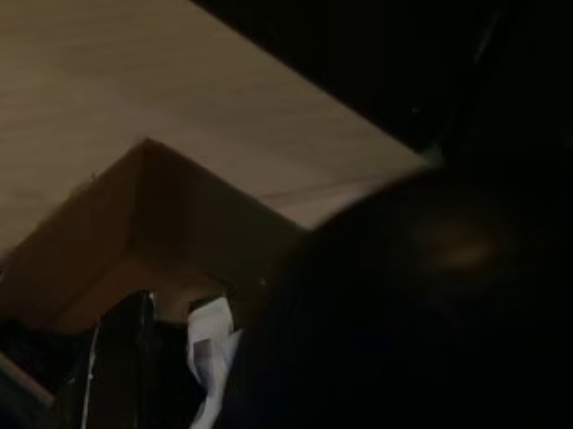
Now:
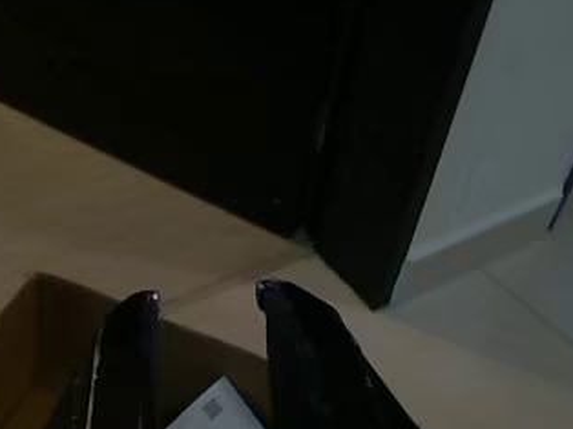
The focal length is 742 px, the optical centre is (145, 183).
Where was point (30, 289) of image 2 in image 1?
[136, 154]
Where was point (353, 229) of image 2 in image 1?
[495, 153]
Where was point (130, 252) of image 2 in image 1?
[245, 138]
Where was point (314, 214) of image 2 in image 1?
[453, 131]
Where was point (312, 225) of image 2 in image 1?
[449, 142]
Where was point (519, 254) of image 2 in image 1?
out of view
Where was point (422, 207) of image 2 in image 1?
out of view
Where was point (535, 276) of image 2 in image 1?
out of view
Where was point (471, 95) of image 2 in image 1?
out of view
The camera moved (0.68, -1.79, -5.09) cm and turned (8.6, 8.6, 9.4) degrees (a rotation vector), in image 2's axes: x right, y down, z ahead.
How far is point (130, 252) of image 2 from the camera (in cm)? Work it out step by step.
In image 1: (245, 138)
Lens distortion: small
Corrected for the turn = (245, 138) rotated by (-8.6, -8.6, -9.4) degrees = (134, 243)
Shift in y = 243 - 252 = -9 px, too small to triangulate
Depth ≈ 104.2 cm
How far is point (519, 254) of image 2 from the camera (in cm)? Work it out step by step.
In image 1: out of view, so can't triangulate
Depth ≈ 105.4 cm
